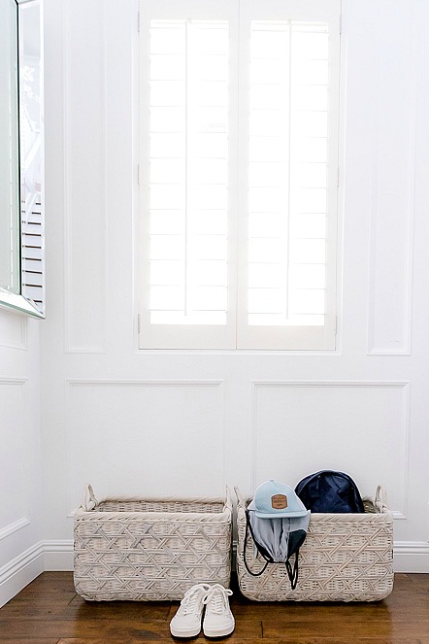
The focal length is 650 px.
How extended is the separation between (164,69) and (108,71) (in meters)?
0.21

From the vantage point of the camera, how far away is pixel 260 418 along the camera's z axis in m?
2.43

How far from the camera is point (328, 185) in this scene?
249 centimetres

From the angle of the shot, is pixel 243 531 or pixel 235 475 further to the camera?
pixel 235 475

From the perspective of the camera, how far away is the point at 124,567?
1990 mm

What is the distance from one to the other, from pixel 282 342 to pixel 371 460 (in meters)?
0.56

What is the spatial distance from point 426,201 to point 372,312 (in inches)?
17.9

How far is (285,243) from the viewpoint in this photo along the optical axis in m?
2.48

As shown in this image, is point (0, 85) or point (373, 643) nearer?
point (373, 643)

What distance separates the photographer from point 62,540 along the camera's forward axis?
242 cm

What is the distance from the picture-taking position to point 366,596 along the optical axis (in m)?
1.96

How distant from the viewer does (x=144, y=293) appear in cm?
249

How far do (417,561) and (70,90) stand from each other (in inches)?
86.1

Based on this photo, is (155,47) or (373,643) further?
(155,47)

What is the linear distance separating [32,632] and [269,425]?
43.4 inches

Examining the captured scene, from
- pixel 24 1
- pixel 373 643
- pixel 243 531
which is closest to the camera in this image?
pixel 373 643

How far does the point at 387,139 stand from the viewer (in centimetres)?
250

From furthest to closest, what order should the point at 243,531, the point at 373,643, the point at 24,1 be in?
the point at 24,1 > the point at 243,531 > the point at 373,643

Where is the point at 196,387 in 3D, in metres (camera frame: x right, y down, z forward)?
(-0.07, 0.25, 2.44)

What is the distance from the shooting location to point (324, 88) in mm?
2519

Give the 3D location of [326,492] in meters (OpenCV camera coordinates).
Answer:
(0.41, 0.62, 2.27)

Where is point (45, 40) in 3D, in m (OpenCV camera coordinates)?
(-0.62, -1.01, 2.56)

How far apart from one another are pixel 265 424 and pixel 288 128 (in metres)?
1.10
